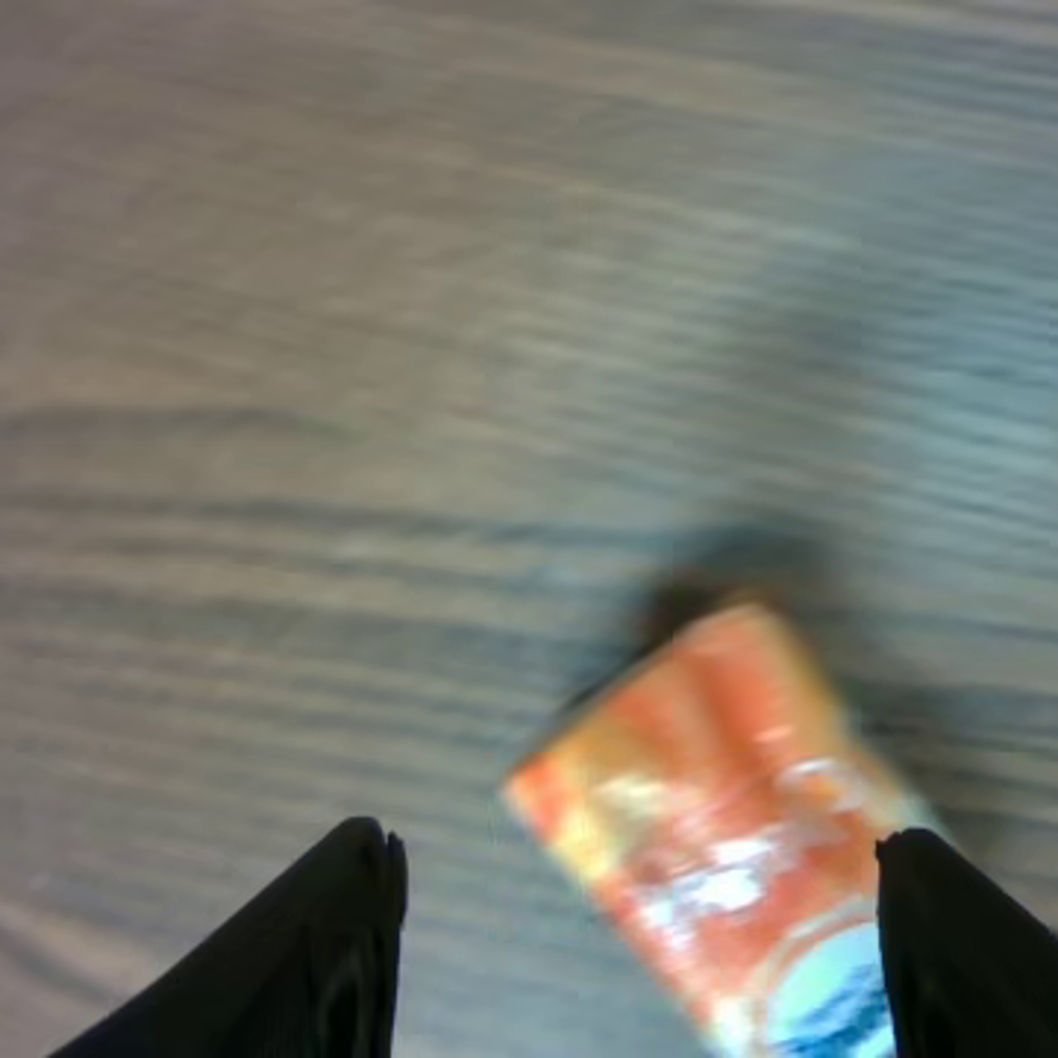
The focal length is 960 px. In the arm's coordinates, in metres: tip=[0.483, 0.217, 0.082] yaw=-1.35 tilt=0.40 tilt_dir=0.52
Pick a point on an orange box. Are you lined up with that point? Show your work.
Orange box: pixel (709, 797)
Where the gripper would land: (705, 739)
Offset right in the image: about 0.000 m
Offset up in the image: about -0.008 m
Image right, in the arm's axes = (cos(yaw), sin(yaw)) = (cos(-1.35), sin(-1.35)) = (0.219, -0.976)
Image up, in the arm's axes = (-sin(yaw), cos(yaw)) = (0.976, 0.219)
Move = offset right * image right + offset up * image up = 0.000 * (0.219, -0.976) + (-0.008) * (0.976, 0.219) = (-0.008, -0.002) m
New position = tip + move = (0.483, 0.217) + (-0.008, -0.002) = (0.475, 0.215) m
Length of the move = sqrt((-0.008)^2 + (-0.002)^2) = 0.008 m
Lined up (within 0.02 m)? 0.008 < 0.02, so yes
